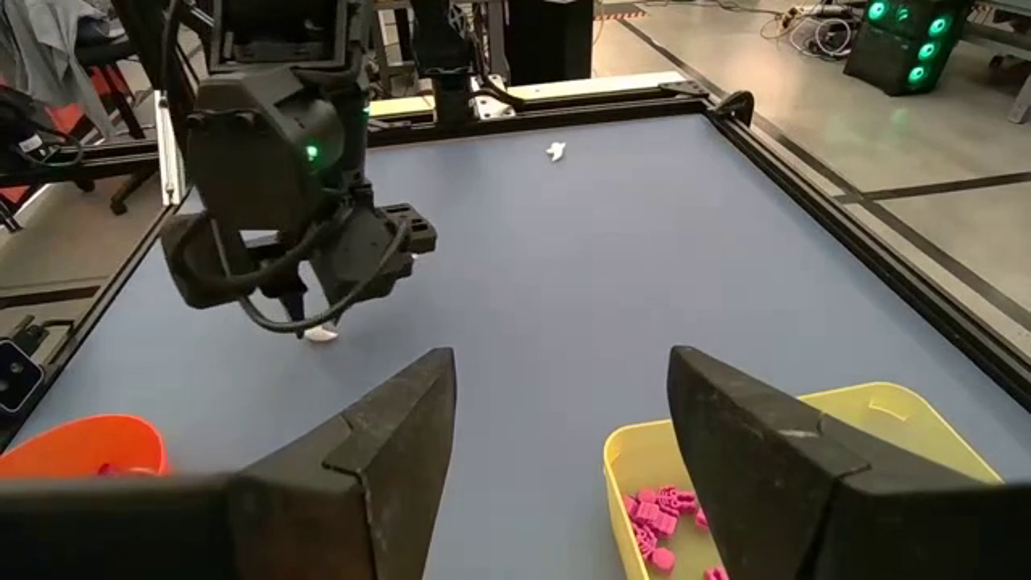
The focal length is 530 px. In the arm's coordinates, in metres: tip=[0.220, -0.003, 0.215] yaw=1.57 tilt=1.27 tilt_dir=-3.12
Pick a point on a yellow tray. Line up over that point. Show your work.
Yellow tray: at (890, 421)
Spot straight below the gripper: below the picture
Gap right in the picture ~ 0.201 m
Gap up in the picture ~ 0.122 m
Picture right, in the arm's axes = (cos(yaw), sin(yaw)) = (cos(1.57), sin(1.57)) = (0.001, 1.000)
Picture up, in the arm's axes = (-sin(yaw), cos(yaw)) = (-1.000, 0.001)
Move = gap right * picture right + gap up * picture up = 0.201 * (0.001, 1.000) + 0.122 * (-1.000, 0.001) = (-0.122, 0.201) m
Goal = tip + move = (0.220, -0.003) + (-0.122, 0.201) = (0.098, 0.198) m
Distance to move = sqrt((-0.122)**2 + 0.201**2) = 0.235 m
Lined up already (within 0.02 m)? 0.235 >= 0.02, so no
